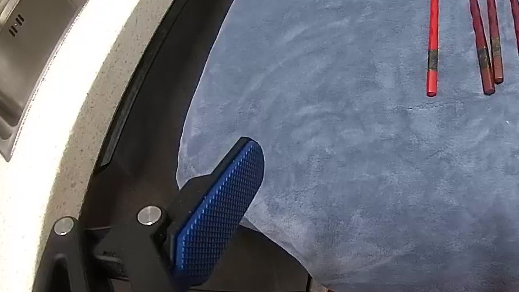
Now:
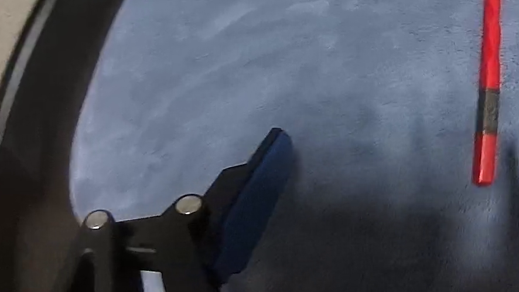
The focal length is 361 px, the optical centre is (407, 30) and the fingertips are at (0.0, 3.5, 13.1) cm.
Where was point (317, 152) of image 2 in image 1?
[347, 87]
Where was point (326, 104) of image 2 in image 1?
[350, 65]
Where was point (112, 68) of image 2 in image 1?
[218, 68]
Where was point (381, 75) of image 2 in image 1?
[377, 50]
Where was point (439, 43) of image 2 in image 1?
[406, 32]
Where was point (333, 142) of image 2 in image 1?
[355, 82]
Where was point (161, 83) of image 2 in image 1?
[253, 72]
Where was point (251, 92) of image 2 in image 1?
[310, 67]
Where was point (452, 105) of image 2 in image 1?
[414, 60]
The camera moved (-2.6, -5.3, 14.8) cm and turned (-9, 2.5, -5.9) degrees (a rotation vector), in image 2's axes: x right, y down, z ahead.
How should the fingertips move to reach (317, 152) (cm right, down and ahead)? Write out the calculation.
In image 1: (347, 87)
Lens distortion: small
Corrected for the turn = (347, 87) rotated by (9, -2.5, 5.9) degrees = (329, 23)
Parallax in y = 23 - 152 = -129 px
Pixels from centre = 23 - 30 = -7 px
Depth = (focal length × move down - pixels from centre × move ahead) / parallax = (361 × (-5.3) - (-7) × 14.8) / (-129) = (-1913.3 - (-103.6)) / (-129) = -1809.7 / (-129) = 14.0 cm
Right of the camera ≈ -3.7 cm
Down from the camera ≈ 5.0 cm
Offset = (right, down, depth) - fingertips = (-3.7, 5.0, 14.0) - (0.0, 3.5, 13.1) = (-3.7, 1.5, 0.9) cm
If I closed now, would that point be between the fingertips? maybe
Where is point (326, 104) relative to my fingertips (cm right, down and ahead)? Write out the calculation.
In image 1: (350, 65)
Lens distortion: small
Corrected for the turn = (350, 65) rotated by (9, -2.5, 5.9) degrees = (333, 1)
Parallax in y = 1 - 104 = -103 px
Pixels from centre = 1 - 30 = -29 px
Depth = (focal length × move down - pixels from centre × move ahead) / parallax = (361 × (-5.3) - (-29) × 14.8) / (-103) = (-1913.3 - (-429.2)) / (-103) = -1484.1 / (-103) = 14.4 cm
Right of the camera = (x - centre x) × depth / focal length = (326 - 407) × 14.4 / 361 = -3.2 cm
Down from the camera = (y - centre y) × depth / focal length = (104 - 30) × 14.4 / 361 = 3.0 cm
Offset = (right, down, depth) - fingertips = (-3.2, 3.0, 14.4) - (0.0, 3.5, 13.1) = (-3.2, -0.5, 1.3) cm
If I closed now, would that point be between the fingertips? maybe
